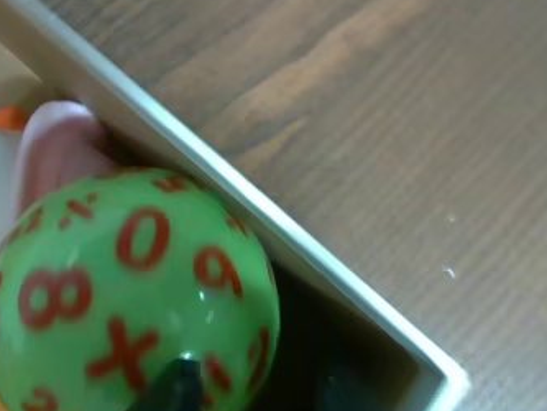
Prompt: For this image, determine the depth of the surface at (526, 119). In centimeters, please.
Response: 21

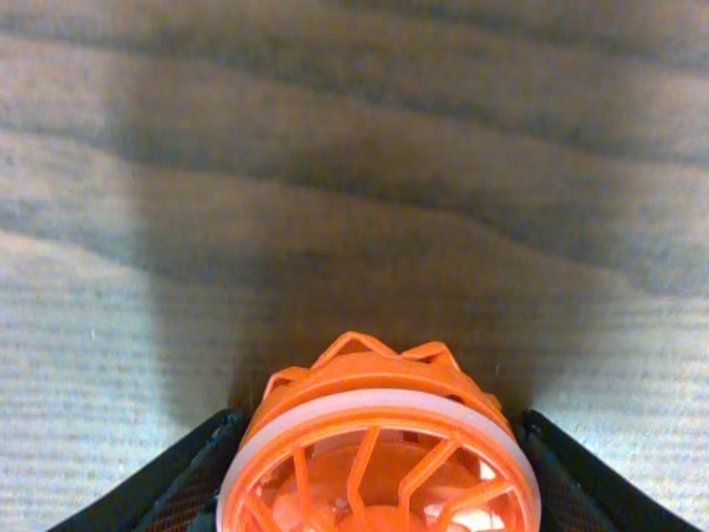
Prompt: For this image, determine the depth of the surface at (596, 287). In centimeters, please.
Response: 8

